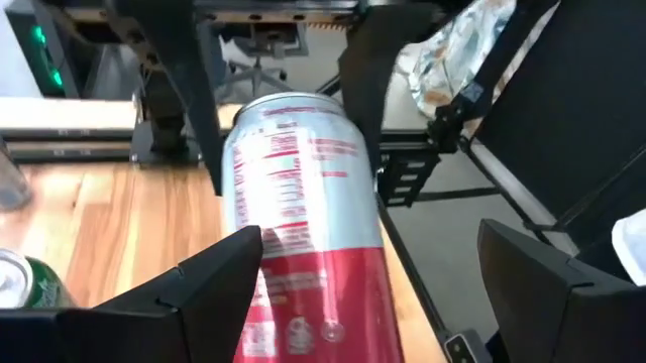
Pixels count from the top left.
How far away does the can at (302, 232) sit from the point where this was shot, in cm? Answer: Roughly 11.1 cm
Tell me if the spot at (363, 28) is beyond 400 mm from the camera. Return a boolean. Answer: False
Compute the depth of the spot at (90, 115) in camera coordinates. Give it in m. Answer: Roughly 0.633 m
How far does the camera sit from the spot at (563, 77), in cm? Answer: Roughly 184.2 cm
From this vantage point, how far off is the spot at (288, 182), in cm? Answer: Roughly 11.8 cm
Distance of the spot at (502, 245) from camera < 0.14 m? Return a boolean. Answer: True
